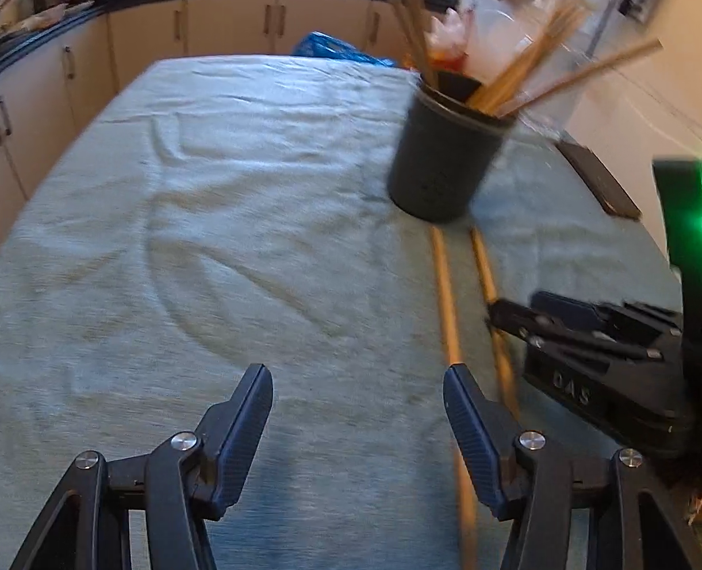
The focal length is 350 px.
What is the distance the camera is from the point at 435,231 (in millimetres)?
261

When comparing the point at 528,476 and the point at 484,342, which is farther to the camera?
the point at 484,342

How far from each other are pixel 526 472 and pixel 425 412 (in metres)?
0.108

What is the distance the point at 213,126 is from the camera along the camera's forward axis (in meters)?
0.314

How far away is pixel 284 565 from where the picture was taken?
0.117 meters

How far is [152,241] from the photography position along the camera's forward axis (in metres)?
0.213

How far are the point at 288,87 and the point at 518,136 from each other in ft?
1.049

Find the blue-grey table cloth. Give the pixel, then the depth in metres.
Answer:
(224, 219), 0.236 metres

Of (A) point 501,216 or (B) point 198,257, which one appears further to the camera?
(A) point 501,216

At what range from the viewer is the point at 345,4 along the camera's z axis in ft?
3.449

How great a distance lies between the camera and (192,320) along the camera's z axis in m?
0.185

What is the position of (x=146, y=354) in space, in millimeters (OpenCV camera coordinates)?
(-111, 38, 167)

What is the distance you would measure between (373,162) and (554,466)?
290 mm

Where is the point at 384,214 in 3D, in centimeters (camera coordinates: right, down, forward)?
(2.6, -5.4, 26.6)

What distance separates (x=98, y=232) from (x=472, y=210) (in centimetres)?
30.5

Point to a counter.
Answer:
[5, 48]

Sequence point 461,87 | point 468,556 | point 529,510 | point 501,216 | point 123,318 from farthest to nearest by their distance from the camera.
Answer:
point 501,216 > point 461,87 > point 123,318 > point 468,556 > point 529,510

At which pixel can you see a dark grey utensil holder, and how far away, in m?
(440, 164), 0.231 m

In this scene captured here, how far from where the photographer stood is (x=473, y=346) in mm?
206

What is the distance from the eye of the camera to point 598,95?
0.524 metres
